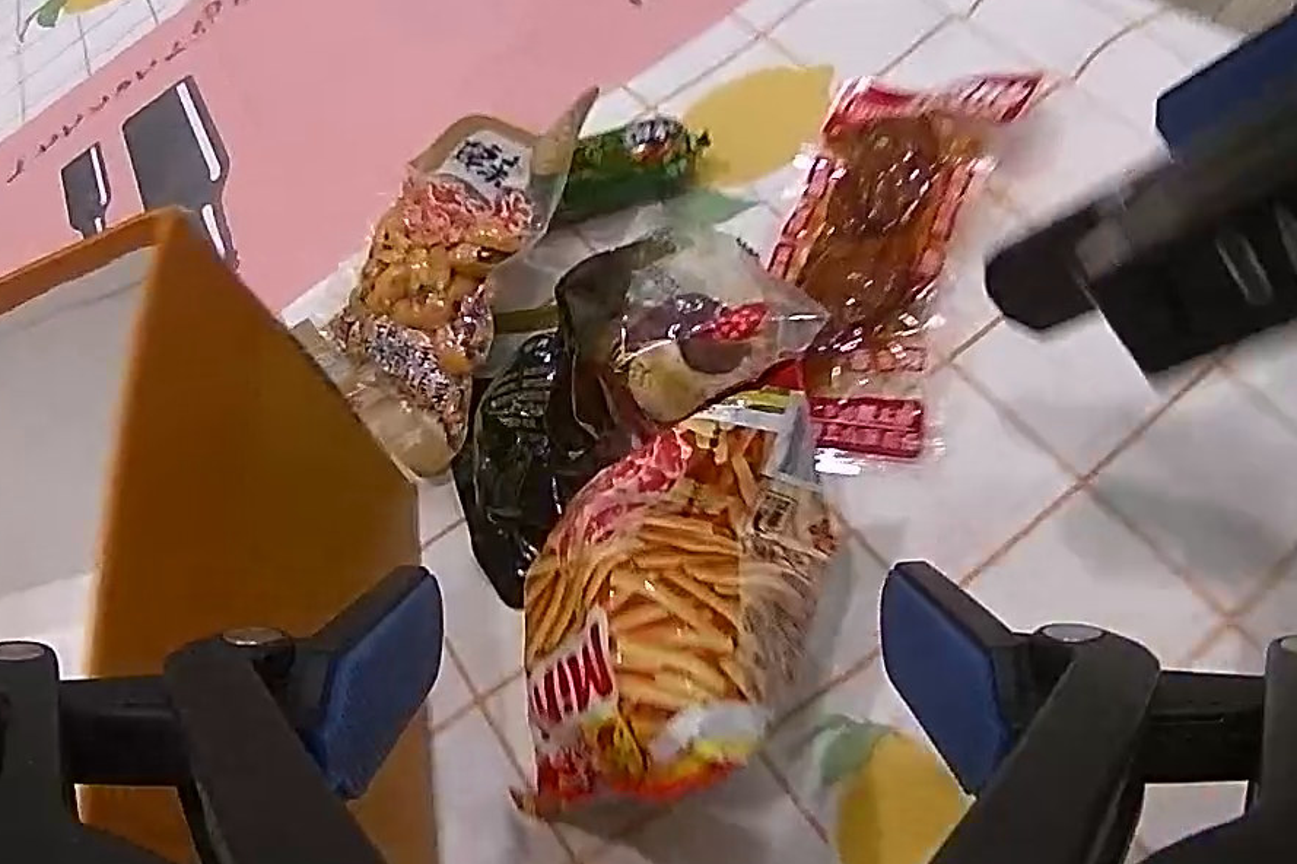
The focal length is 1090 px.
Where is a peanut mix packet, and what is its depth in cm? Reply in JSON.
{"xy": [438, 259], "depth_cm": 30.6}
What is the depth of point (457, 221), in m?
0.309
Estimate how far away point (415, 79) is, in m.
0.421
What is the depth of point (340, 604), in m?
0.227
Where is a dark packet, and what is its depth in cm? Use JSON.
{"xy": [533, 460], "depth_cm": 25.5}
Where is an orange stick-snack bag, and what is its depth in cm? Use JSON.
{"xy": [670, 622], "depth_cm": 18.6}
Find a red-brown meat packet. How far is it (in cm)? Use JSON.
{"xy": [880, 215], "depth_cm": 29.0}
